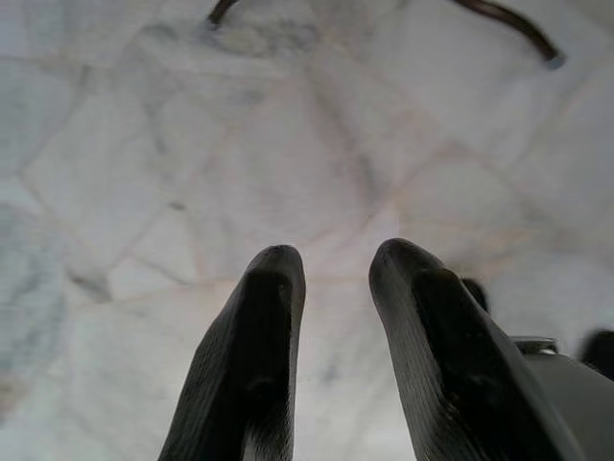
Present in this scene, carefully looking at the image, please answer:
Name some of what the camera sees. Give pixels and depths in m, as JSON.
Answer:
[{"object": "tiled floor", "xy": [134, 153], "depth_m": 0.805}]

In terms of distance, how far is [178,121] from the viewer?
79.6cm

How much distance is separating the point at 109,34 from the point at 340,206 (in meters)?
0.643

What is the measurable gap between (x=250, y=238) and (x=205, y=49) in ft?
1.358

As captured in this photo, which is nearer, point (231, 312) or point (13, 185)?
point (231, 312)

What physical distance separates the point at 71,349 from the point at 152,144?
44.4 centimetres

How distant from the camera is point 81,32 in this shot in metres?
0.857

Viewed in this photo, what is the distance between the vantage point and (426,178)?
0.663 metres

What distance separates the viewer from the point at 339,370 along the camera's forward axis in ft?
2.101

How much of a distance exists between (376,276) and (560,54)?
78.9cm

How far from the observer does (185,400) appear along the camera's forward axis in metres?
0.060

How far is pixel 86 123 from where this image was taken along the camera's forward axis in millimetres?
834

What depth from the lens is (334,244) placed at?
676 millimetres

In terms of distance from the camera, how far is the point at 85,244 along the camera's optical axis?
79.9 cm

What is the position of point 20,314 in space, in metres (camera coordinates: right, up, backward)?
(-0.606, -0.179, -0.809)

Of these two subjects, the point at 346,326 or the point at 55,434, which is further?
the point at 55,434

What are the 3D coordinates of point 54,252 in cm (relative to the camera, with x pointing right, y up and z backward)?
(-53.7, -4.8, -81.2)

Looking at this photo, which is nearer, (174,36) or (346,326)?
(346,326)
